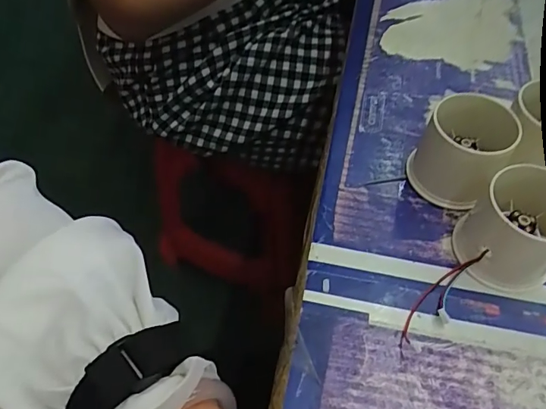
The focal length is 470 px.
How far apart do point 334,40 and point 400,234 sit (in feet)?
1.07

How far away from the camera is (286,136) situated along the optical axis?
563 millimetres

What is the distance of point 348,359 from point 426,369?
1.59 inches

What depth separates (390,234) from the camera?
0.947ft

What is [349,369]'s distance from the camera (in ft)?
0.80

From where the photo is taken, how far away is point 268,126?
0.54m

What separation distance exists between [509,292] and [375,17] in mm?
270

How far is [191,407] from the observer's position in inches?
7.87

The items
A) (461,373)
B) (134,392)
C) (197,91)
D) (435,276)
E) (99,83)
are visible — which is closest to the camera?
(134,392)

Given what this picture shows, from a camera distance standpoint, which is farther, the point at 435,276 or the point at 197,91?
the point at 197,91

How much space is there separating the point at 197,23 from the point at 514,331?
0.44 meters

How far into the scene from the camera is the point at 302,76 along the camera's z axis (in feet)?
1.76

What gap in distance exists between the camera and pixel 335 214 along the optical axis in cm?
29.6

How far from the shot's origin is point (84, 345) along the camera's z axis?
21.2 centimetres

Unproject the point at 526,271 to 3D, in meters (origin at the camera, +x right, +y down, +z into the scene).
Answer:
(0.141, 0.037, 0.261)

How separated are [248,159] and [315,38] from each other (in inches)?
6.74

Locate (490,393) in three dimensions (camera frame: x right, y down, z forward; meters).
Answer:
(0.110, 0.095, 0.237)

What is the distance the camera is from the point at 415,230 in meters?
0.29

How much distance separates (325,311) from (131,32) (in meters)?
0.50

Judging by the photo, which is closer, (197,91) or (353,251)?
(353,251)

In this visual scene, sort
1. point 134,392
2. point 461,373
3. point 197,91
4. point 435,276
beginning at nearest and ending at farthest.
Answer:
point 134,392
point 461,373
point 435,276
point 197,91

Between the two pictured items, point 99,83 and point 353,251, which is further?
point 99,83

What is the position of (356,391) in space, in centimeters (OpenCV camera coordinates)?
(4.2, 9.4, 23.6)
